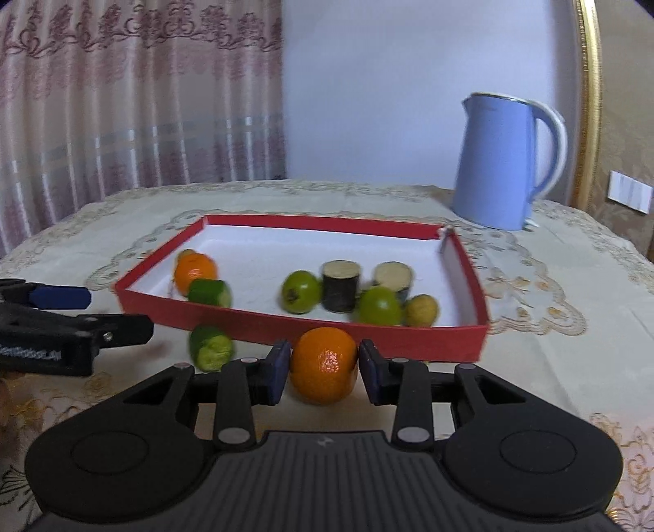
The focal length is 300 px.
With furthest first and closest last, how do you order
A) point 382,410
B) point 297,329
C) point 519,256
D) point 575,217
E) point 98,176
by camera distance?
point 98,176, point 575,217, point 519,256, point 297,329, point 382,410

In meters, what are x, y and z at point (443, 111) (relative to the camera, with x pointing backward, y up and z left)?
(-0.950, 0.587, -0.436)

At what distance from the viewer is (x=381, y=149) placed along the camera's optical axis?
45.27 inches

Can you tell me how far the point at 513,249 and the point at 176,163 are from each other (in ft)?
3.56

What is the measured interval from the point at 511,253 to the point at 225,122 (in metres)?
1.18

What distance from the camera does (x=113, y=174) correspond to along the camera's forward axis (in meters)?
0.82

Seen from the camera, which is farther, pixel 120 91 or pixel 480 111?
pixel 120 91

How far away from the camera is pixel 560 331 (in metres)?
0.22

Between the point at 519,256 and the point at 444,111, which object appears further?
the point at 444,111

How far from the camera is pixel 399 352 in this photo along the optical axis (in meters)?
0.20

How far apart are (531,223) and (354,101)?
36.91 inches

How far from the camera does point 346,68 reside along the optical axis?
1.05 meters

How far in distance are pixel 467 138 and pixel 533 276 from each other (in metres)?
0.28

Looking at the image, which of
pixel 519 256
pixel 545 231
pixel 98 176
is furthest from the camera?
pixel 98 176

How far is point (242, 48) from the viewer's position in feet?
3.35

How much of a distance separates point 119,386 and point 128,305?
3.52 inches

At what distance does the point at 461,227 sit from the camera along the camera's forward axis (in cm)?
45.1

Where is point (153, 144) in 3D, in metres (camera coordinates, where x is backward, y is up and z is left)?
(-0.925, 0.467, 0.626)

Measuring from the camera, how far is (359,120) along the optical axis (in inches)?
44.83

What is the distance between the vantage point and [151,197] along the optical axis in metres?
0.63

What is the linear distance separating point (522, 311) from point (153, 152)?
1.17 m

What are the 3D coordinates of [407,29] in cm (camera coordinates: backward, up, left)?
(-84.9, 91.0, -31.3)

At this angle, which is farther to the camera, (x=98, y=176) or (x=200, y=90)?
(x=200, y=90)
